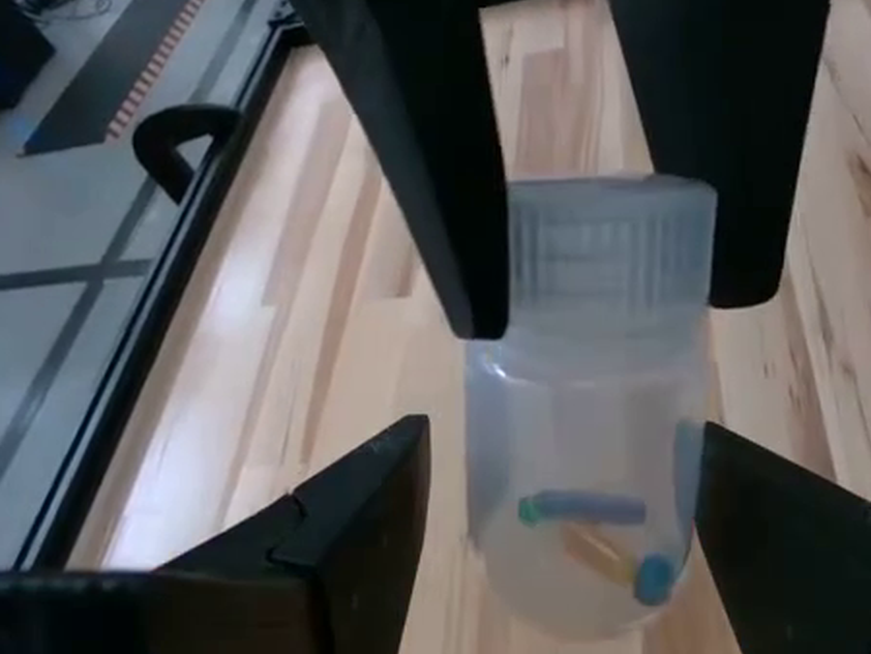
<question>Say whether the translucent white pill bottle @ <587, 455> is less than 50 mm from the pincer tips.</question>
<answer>Yes.</answer>
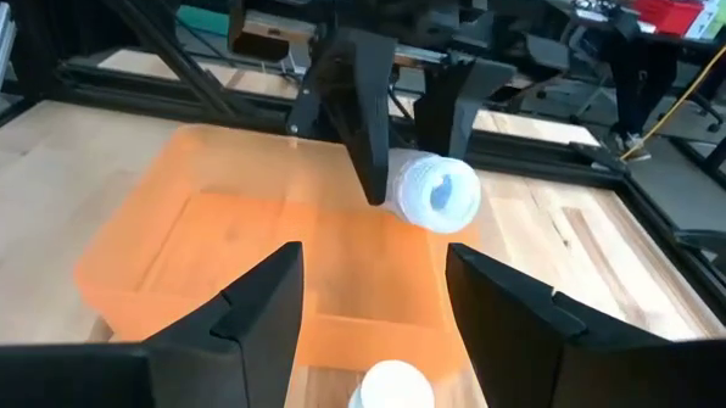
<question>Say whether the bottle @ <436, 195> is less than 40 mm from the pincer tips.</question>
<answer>No.</answer>
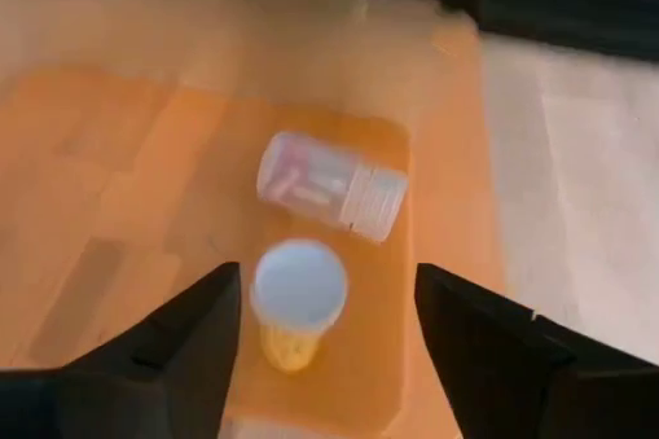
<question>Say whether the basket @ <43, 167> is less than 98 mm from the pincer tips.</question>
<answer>No.</answer>
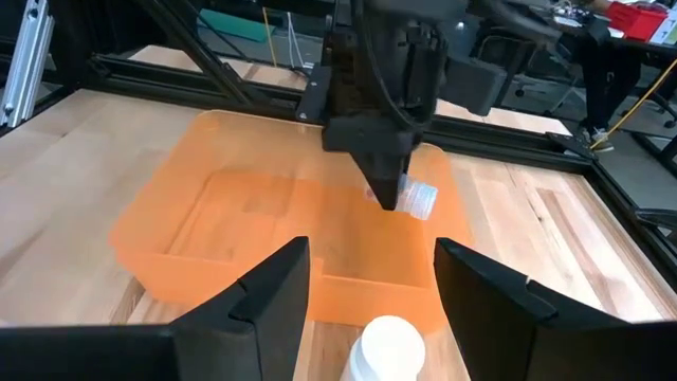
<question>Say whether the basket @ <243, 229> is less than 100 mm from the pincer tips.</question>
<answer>No.</answer>
